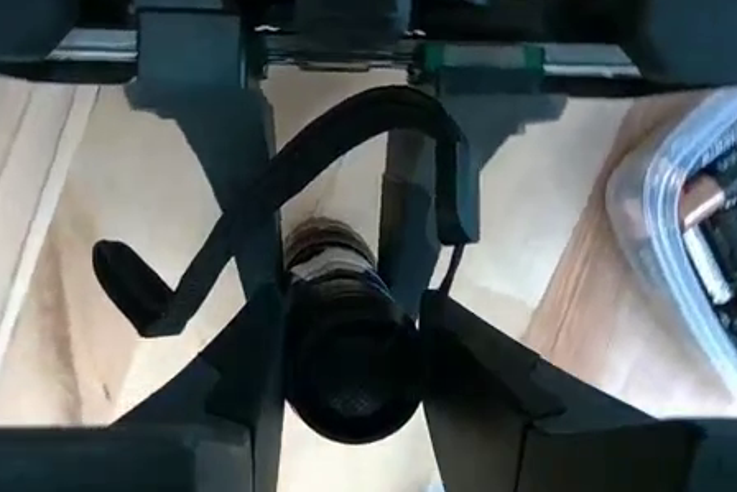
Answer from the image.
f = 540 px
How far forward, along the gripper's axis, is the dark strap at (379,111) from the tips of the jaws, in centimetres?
1.0 cm
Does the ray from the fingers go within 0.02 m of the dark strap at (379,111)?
no
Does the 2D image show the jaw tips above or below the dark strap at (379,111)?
below
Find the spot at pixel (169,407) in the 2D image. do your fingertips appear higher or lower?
higher
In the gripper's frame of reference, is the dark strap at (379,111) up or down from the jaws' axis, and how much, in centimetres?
4.0 cm up
